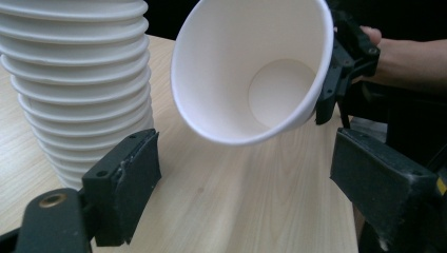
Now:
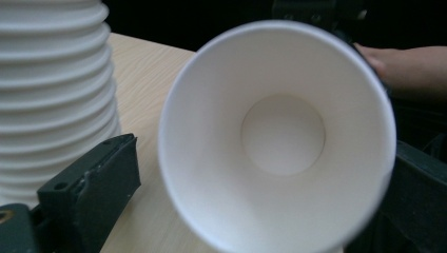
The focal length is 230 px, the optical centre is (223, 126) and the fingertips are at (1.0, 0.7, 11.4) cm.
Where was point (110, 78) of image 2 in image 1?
[146, 65]
